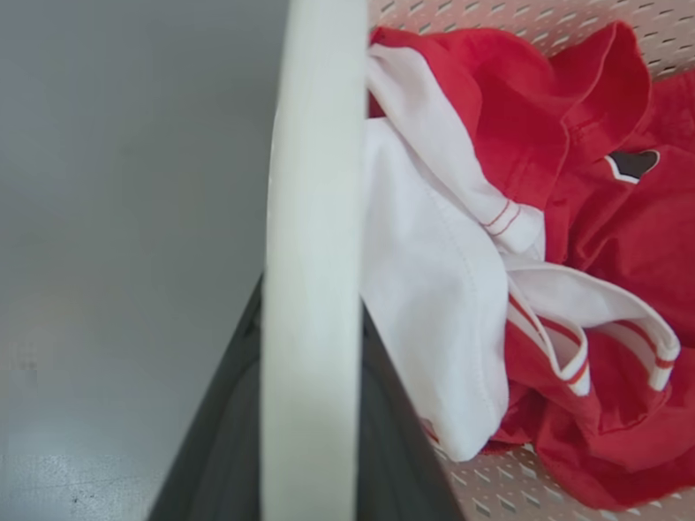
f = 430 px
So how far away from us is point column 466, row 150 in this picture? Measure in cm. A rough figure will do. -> It's roughly 14 centimetres from the lens.
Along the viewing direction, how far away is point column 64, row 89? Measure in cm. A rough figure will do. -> I'd estimate 17 centimetres.
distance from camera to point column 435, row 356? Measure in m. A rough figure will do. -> 0.14 metres, roughly.
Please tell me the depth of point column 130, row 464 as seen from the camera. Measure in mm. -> Depth: 196 millimetres.
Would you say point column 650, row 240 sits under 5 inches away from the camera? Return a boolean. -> false
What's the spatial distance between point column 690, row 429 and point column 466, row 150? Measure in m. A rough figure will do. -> The distance is about 0.14 metres.
